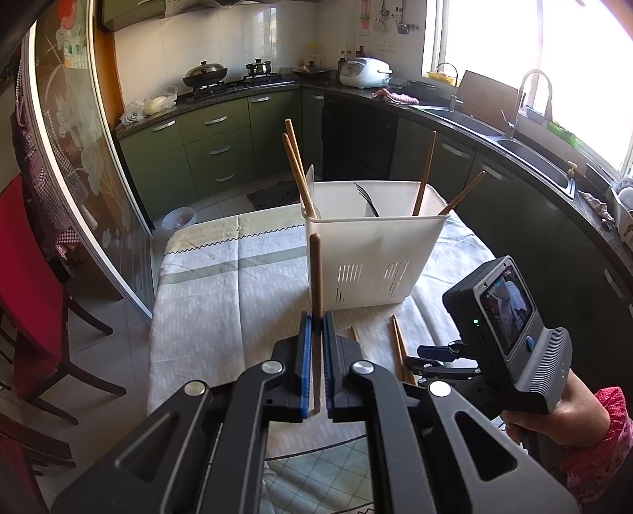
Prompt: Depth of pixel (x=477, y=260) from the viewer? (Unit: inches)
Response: 15 in.

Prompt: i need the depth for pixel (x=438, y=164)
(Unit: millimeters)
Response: 877 mm.

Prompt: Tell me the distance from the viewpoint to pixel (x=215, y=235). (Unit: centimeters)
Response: 43 cm.

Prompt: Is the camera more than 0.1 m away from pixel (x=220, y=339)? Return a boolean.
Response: True

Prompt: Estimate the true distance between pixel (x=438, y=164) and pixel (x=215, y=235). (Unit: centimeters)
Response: 89 cm.

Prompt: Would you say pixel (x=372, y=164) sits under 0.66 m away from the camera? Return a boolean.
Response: False

